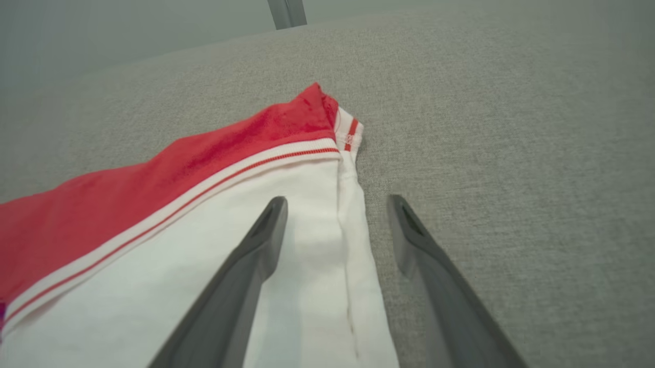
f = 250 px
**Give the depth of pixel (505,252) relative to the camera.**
104 mm.

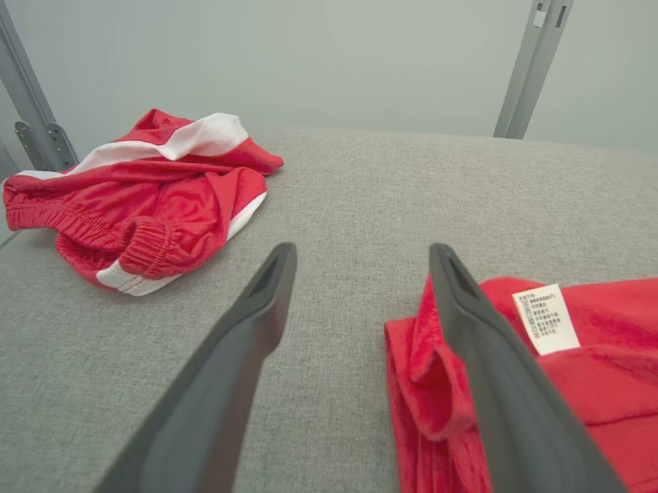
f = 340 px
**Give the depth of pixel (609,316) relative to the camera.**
171 mm.

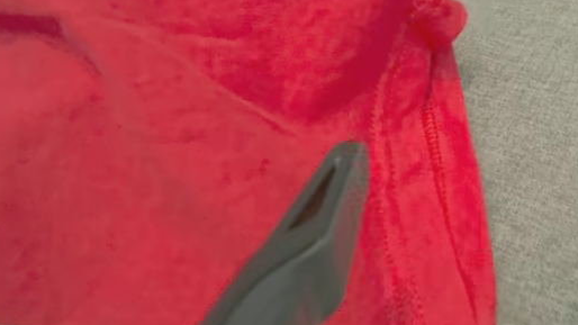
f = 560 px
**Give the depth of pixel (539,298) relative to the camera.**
140 mm.

